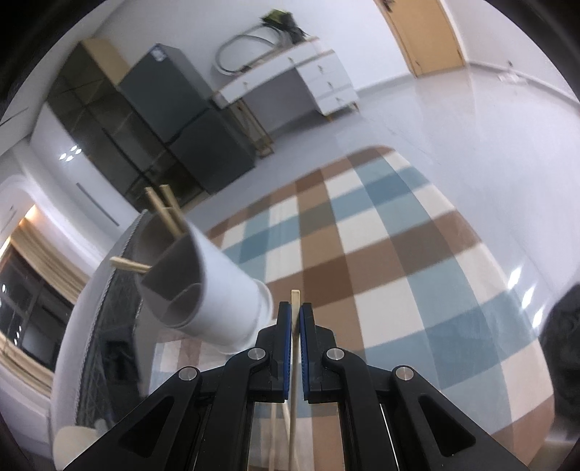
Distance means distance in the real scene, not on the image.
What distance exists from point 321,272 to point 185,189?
79.07 inches

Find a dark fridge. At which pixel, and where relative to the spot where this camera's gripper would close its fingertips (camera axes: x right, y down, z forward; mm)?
(174, 101), offset (-911, -1159, 1077)

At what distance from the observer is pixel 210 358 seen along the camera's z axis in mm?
290

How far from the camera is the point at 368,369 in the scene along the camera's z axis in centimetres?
7.2

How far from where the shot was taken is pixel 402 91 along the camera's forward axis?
1459 millimetres

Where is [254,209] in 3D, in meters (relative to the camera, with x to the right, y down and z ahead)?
(-0.093, -0.095, 0.495)

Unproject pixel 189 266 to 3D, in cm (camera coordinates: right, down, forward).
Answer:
(-12.2, 1.8, 23.5)

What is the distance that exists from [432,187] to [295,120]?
209.2 centimetres

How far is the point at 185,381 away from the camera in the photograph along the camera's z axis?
60 millimetres

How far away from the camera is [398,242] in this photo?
25.6 centimetres

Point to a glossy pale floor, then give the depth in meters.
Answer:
[452, 120], 0.892 meters

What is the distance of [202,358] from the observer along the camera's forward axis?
298 millimetres

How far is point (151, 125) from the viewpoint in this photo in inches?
50.51

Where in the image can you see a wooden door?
[428, 32]

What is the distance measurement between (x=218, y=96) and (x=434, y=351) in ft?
6.041

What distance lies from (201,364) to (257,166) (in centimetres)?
171.3

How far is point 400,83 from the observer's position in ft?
5.382

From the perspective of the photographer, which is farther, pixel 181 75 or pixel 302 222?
pixel 181 75

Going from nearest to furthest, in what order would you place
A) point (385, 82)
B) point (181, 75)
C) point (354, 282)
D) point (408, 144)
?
point (354, 282), point (408, 144), point (181, 75), point (385, 82)

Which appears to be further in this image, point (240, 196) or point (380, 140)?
point (240, 196)
